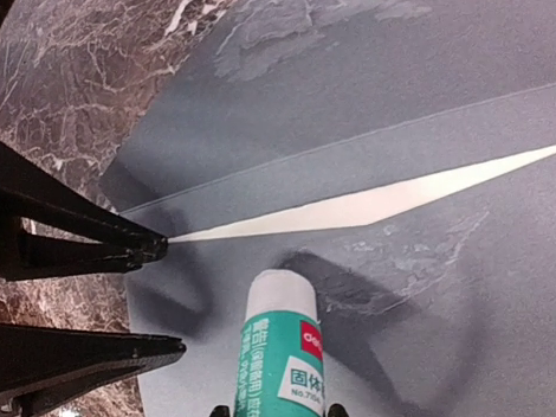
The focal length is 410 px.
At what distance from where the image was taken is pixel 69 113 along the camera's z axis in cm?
20.7

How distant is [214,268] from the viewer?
0.15 m

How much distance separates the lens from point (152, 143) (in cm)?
16.5

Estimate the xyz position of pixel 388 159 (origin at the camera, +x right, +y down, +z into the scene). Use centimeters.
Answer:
(3.4, -1.5, 12.3)

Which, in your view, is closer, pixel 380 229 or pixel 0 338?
pixel 0 338

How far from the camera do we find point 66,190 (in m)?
0.12

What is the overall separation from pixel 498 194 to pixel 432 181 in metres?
0.02

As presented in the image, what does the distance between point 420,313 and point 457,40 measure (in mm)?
87

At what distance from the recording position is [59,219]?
0.12 meters

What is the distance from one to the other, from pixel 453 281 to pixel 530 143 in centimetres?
4.7

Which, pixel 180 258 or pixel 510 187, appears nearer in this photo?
pixel 510 187

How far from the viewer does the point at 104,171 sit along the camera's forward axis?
183 mm

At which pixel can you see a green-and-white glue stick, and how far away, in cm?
(283, 383), 8.7 cm

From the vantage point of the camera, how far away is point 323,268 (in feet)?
0.42

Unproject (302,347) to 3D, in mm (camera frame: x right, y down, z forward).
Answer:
(6, 35, 97)

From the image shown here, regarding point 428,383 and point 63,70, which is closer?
point 428,383

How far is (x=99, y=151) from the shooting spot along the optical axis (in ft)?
0.62

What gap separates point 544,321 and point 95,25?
0.26 meters
